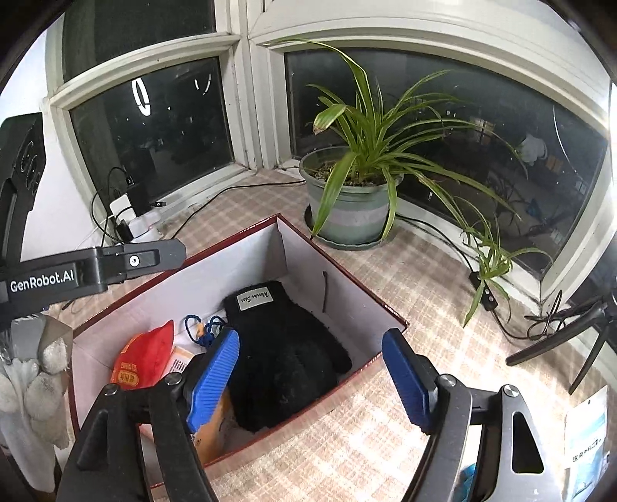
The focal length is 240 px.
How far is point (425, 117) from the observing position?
265 millimetres

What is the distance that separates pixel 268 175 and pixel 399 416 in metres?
0.56

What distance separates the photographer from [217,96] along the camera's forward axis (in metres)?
0.43

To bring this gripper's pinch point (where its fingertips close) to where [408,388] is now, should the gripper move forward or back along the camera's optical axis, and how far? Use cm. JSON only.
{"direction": "back", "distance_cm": 5.2}

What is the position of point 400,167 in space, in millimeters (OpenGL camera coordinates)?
(122, 136, -285)

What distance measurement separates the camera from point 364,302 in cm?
20.1

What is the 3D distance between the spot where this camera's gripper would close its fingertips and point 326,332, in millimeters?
134

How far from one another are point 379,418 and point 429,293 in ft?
0.61

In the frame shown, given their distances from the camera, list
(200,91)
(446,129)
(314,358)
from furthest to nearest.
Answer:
(200,91), (446,129), (314,358)

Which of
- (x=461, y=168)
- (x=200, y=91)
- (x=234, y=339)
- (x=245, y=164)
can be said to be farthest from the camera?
(x=245, y=164)

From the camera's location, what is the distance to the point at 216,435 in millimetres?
165

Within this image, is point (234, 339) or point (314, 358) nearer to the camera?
point (234, 339)

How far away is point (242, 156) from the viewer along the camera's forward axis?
554 millimetres

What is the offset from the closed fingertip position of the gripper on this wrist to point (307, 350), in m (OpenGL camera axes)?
(-0.002, -0.039, -0.085)

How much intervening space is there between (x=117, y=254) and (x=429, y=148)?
1.365ft

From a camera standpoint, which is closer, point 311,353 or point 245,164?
point 311,353

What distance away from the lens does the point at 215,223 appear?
1.435 feet

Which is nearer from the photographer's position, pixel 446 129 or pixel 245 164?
pixel 446 129

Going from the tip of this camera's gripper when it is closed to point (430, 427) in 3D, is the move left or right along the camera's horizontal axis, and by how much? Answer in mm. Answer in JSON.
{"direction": "right", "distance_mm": 38}

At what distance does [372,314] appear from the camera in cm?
19.8

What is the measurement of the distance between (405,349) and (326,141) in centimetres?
50.2

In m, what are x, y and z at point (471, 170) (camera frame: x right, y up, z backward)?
(0.254, 0.154, -0.289)

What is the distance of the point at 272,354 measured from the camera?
8.32 inches

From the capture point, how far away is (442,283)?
318 mm

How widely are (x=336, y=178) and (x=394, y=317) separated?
0.14m

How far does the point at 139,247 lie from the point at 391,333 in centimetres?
13.7

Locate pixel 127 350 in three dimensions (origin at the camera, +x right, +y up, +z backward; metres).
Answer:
(-0.180, -0.080, -0.174)
